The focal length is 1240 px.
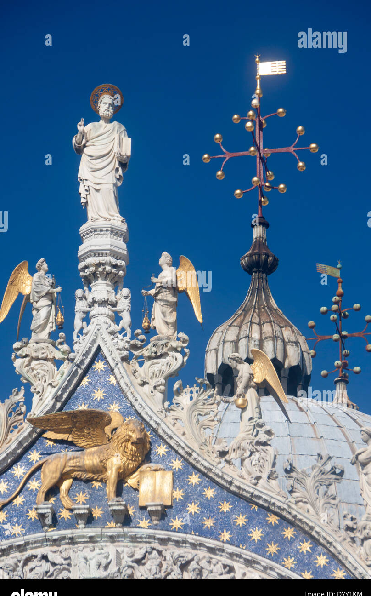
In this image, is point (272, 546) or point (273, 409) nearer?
point (272, 546)

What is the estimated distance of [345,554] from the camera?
22.7 meters

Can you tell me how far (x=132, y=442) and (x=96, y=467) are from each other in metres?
0.90

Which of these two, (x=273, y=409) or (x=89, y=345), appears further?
(x=273, y=409)

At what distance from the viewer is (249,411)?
80.0 feet

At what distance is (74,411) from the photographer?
79.3ft

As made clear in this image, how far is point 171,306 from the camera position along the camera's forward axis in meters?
25.8

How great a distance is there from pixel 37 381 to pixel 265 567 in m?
6.03

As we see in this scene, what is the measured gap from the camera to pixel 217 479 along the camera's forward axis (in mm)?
23756

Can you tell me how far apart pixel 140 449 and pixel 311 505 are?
136 inches

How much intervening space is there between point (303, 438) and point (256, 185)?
9370 millimetres

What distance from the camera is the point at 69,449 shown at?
80.7 feet

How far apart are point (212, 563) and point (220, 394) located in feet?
69.0

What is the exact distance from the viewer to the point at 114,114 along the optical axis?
27.8 metres

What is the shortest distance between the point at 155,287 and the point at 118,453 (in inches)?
152

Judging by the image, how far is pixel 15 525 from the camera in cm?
2420

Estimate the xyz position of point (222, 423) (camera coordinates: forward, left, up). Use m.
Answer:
(40.74, -1.23, -4.12)

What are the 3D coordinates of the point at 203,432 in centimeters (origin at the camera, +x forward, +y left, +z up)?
(2454, -36, -266)

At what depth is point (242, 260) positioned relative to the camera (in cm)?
4710

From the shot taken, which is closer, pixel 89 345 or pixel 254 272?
pixel 89 345
